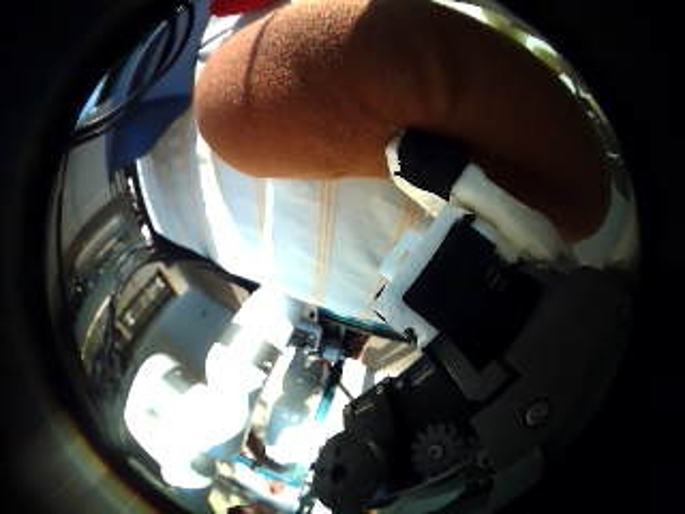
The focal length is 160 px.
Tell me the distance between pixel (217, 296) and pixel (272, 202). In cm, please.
Around 367.1cm.
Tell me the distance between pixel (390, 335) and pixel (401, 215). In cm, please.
Around 30.7cm.
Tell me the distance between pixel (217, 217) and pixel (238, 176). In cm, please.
Around 7.6cm.
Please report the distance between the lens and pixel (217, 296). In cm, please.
Around 270.3cm.
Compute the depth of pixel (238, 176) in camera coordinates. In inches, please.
Around 5.1in.
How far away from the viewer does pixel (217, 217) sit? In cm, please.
Around 16.9cm.
